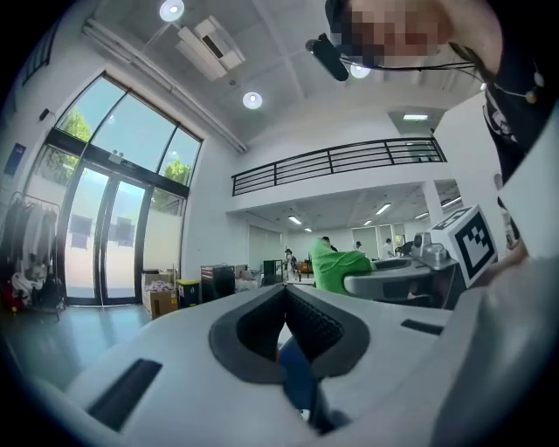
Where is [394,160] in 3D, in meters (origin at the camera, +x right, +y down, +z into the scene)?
(2.628, -1.413, 2.348)

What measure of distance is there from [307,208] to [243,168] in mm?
2426

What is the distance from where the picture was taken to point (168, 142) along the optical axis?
2.306 meters

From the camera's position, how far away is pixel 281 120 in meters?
3.732

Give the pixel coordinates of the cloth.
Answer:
[336,267]

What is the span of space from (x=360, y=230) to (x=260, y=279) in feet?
18.429

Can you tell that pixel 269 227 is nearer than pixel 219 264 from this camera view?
No

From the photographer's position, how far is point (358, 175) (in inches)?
97.48

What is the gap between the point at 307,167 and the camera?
3.125 metres

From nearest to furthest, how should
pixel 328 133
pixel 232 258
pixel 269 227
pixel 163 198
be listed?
pixel 163 198 → pixel 328 133 → pixel 232 258 → pixel 269 227

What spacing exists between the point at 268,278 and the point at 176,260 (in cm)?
273.8

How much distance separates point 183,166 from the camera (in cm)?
277.7

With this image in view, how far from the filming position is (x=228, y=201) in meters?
3.786

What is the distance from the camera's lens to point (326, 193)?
105.23 inches

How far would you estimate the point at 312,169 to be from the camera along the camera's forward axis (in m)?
3.052

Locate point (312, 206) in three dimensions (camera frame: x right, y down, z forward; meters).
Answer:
(0.933, -0.434, 3.889)

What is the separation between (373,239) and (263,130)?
277.78 inches
